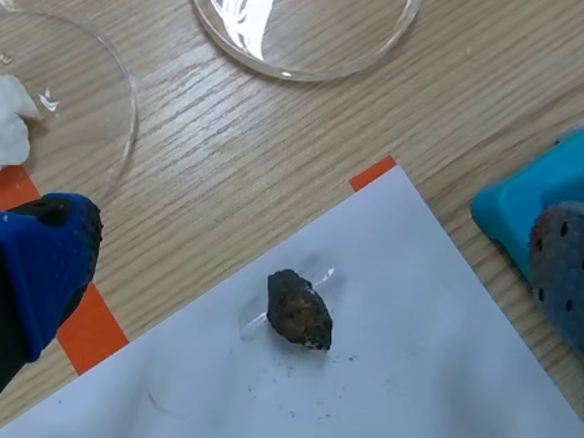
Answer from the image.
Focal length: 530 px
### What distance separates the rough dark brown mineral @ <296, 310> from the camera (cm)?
Close to 17.5 cm.

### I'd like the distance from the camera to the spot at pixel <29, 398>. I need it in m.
Around 0.173 m.

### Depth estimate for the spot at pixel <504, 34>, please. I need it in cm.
It's about 21.7 cm away.

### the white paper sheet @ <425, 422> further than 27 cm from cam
Nope

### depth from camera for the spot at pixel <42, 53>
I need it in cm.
The camera is 19.6 cm from the spot at pixel <42, 53>.

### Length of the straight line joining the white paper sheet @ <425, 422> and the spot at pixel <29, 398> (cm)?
The distance is about 13.4 cm.

